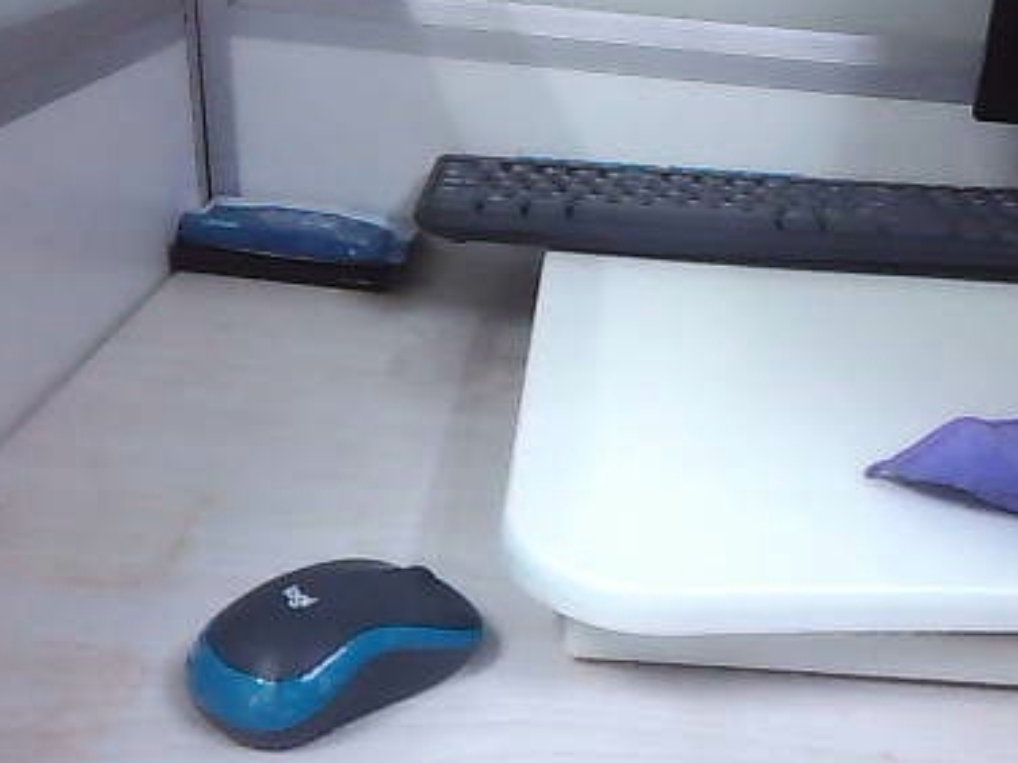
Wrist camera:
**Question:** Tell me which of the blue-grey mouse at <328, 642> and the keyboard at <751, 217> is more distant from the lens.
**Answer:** the keyboard

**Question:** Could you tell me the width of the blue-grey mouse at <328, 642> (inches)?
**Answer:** Maybe 1.9 in.

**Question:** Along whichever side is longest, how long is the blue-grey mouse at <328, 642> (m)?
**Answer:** Maybe 0.086 m.

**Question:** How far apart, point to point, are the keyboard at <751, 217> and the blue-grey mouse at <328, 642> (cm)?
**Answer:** Best guess: 40.0 cm.

